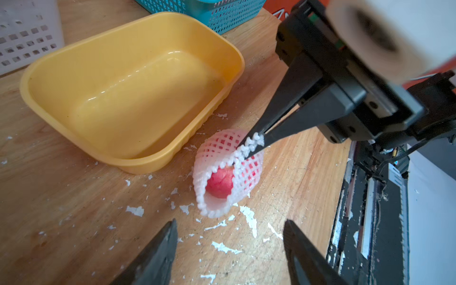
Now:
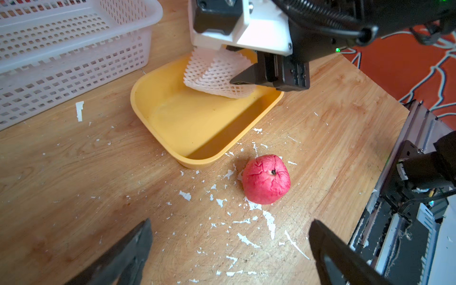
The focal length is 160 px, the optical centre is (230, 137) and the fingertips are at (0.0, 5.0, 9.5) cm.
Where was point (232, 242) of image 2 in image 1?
[206, 255]
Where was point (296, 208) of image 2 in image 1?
[276, 195]
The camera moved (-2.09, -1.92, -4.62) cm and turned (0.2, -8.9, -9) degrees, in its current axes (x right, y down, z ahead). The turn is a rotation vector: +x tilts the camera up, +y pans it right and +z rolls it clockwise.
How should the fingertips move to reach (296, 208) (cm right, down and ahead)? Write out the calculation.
Same point in image 1: (276, 195)
Lens distortion: small
With the camera's turn undone = (276, 195) rotated by (-0.2, 8.9, 9) degrees = (294, 208)
Disparity in x = 294 - 296 = -2 px, too small to triangulate
Depth by eye ≈ 27.1 cm
Right of the camera ≈ 11.1 cm
Down from the camera ≈ 11.3 cm
Offset = (right, down, depth) - fingertips = (11.1, 11.3, 27.1) - (0.0, 5.0, 9.5) = (11.1, 6.3, 17.6) cm
Between the fingers? no
